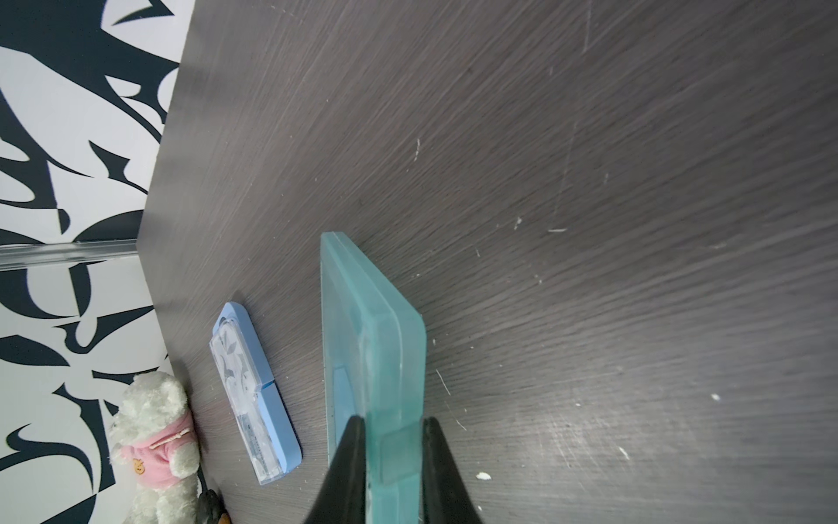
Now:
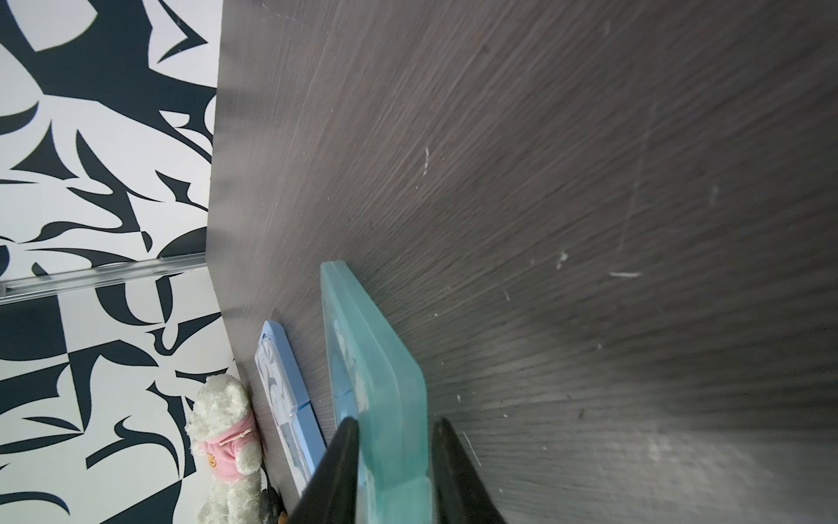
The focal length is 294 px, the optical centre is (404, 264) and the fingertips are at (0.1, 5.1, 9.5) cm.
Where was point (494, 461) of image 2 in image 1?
[462, 387]
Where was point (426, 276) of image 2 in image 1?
[411, 243]
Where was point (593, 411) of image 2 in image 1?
[535, 329]
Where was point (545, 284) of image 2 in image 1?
[505, 241]
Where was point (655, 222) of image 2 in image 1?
[576, 195]
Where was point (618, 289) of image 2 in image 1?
[553, 240]
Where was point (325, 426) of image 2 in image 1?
[291, 402]
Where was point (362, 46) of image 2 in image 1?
[364, 50]
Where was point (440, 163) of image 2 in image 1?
[429, 151]
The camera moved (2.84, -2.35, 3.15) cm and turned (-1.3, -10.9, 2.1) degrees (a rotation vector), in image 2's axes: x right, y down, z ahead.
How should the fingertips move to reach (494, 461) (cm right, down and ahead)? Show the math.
Match in image 1: (462, 387)
Lens distortion: small
With the camera's turn undone = (462, 387) rotated by (1.3, 10.9, -2.1) degrees = (527, 383)
Parallax in y = 383 - 461 = -78 px
Pixels from centre = 383 - 264 = 119 px
Depth = (focal length × move down - pixels from centre × move ahead) / parallax = (294 × (-2.35) - 119 × 3.15) / (-78) = (-690.9 - 374.85) / (-78) = -1065.75 / (-78) = 13.7 cm
Right of the camera ≈ 4.2 cm
Down from the camera ≈ 8.6 cm
From the fingertips = (right, down, depth) - fingertips = (4.2, 8.6, 13.7) - (0.1, 5.1, 9.5) = (4.1, 3.5, 4.2) cm
Between the fingers? no
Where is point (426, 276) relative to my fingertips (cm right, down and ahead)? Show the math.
Match in image 1: (411, 243)
Lens distortion: small, but non-square pixels can throw off triangulation
Depth by eye ≈ 15.6 cm
Right of the camera = (x - centre x) × depth / focal length = (426 - 404) × 15.6 / 294 = 1.2 cm
Down from the camera = (y - centre y) × depth / focal length = (276 - 264) × 15.6 / 294 = 0.6 cm
From the fingertips = (right, down, depth) - fingertips = (1.2, 0.6, 15.6) - (0.1, 5.1, 9.5) = (1.1, -4.5, 6.1) cm
Between the fingers? no
